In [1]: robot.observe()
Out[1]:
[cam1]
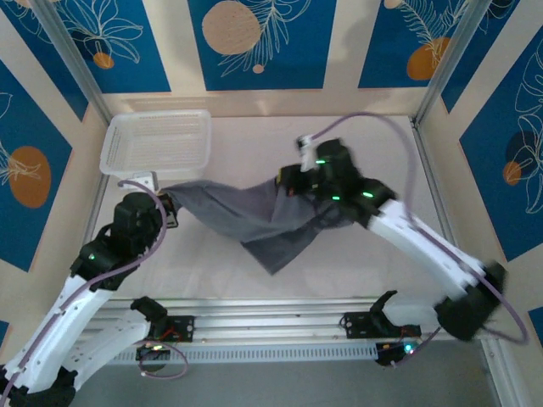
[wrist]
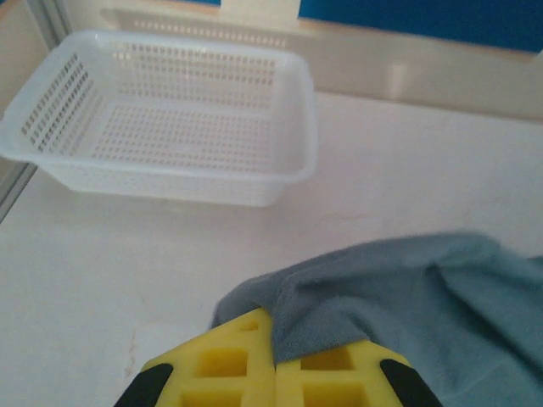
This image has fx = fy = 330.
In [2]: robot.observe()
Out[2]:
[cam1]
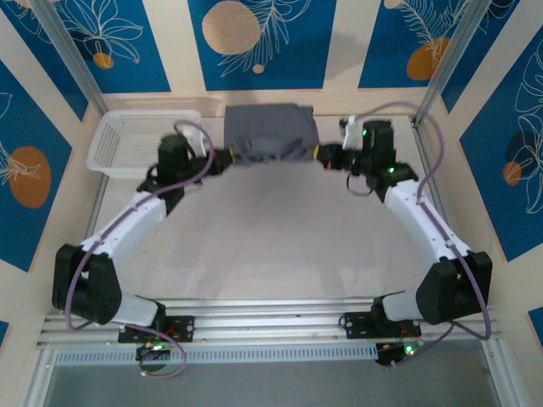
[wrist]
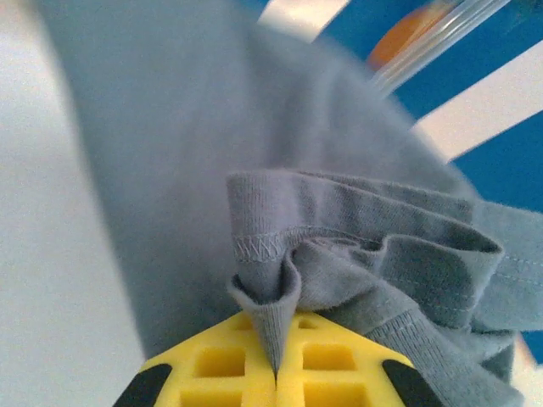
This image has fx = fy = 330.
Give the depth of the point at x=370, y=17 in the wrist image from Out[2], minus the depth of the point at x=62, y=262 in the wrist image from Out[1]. 19.3 centimetres
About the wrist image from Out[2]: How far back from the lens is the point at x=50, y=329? 25.6 centimetres
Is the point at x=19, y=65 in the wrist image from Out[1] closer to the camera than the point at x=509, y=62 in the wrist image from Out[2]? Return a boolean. true
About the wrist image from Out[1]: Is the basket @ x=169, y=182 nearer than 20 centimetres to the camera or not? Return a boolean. false
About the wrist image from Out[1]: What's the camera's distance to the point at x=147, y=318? 35.5 centimetres
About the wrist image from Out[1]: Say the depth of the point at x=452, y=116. 63.4 centimetres
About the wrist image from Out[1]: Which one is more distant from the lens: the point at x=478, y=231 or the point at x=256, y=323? the point at x=478, y=231
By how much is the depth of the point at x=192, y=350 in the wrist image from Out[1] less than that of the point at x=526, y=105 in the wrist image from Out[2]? 54.0 centimetres
